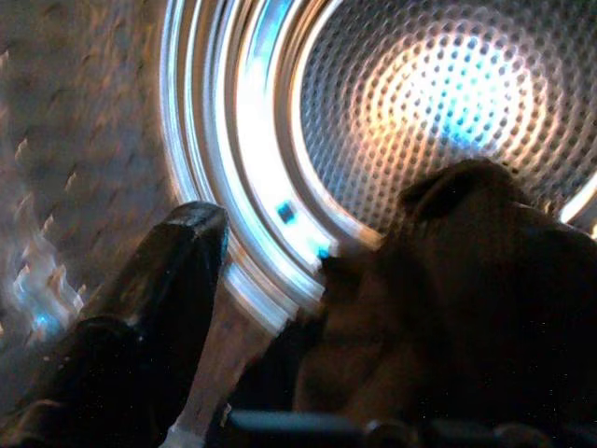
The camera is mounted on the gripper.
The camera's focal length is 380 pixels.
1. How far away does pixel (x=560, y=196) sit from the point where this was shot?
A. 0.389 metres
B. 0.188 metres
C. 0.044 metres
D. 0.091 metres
A
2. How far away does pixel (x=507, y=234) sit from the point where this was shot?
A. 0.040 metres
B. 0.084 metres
B
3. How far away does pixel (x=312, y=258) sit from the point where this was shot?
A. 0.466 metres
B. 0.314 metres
A
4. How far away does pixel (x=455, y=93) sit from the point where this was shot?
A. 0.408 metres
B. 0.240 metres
A
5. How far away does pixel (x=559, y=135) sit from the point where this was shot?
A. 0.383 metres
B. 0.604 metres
A
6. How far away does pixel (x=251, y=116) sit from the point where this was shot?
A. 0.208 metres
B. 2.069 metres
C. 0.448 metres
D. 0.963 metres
C
